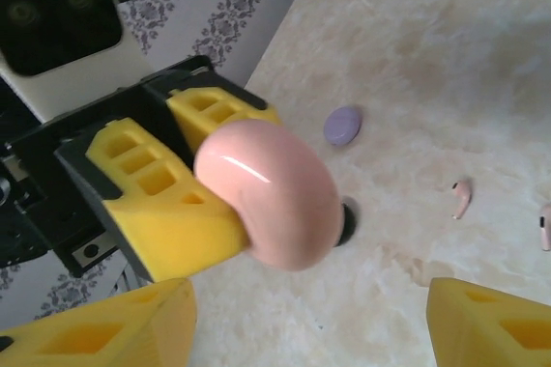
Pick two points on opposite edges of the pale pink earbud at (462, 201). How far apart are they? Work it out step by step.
Actual size ≈ 3.0 cm
Endpoints: (462, 180), (462, 215)
Size in pixels = 215 − 180 = 35 px
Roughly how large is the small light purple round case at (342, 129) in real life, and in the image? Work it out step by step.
Actual size ≈ 4.8 cm
Endpoints: (342, 107), (342, 145)
Size in pixels = 145 − 107 = 38 px
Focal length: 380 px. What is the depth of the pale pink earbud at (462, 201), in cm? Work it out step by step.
Depth = focal length × actual size / size in pixels = 380 × 3.0 / 35 = 32.6 cm
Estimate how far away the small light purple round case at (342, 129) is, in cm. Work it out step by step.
Depth = focal length × actual size / size in pixels = 380 × 4.8 / 38 = 48.0 cm
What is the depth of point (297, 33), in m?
0.68
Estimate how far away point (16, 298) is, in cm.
66.7
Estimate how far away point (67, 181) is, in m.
0.14
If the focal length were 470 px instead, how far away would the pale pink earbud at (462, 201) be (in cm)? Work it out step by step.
Depth = focal length × actual size / size in pixels = 470 × 3.0 / 35 = 40.3 cm
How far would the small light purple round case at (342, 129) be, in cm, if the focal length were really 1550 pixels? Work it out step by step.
Depth = focal length × actual size / size in pixels = 1550 × 4.8 / 38 = 195.8 cm
